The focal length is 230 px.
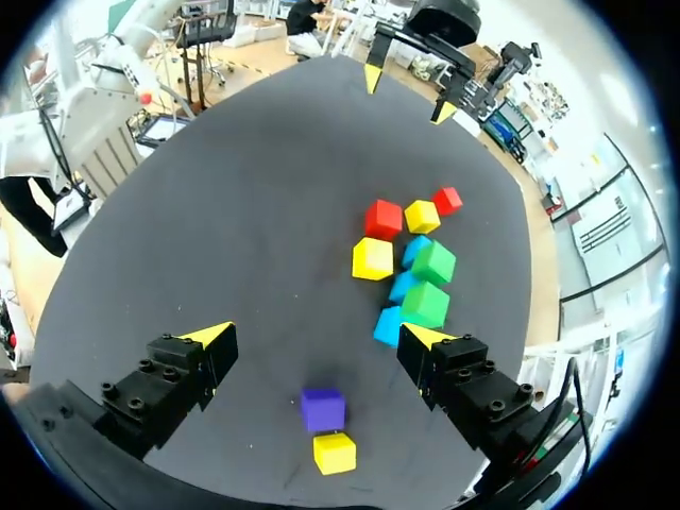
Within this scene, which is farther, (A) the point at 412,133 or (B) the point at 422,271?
(A) the point at 412,133

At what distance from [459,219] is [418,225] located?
11.5 cm

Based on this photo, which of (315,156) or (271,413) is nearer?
(271,413)

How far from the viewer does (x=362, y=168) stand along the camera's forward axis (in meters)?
0.278

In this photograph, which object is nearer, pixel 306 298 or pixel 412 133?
pixel 306 298

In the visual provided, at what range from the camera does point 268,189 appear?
9.00 inches

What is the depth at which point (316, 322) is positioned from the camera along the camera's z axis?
0.193m

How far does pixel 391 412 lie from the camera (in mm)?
176

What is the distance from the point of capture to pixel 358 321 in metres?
0.204

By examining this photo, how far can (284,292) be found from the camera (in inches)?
7.68

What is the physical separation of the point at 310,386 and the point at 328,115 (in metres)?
0.354

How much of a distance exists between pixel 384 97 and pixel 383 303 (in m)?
0.410

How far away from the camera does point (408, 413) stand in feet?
0.587

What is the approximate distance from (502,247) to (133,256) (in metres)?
0.536

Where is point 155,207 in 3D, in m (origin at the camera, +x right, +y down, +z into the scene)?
(-0.179, -0.042, 0.185)

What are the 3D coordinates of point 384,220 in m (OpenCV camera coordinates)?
(0.058, -0.027, 0.219)

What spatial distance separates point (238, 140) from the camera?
0.243 m
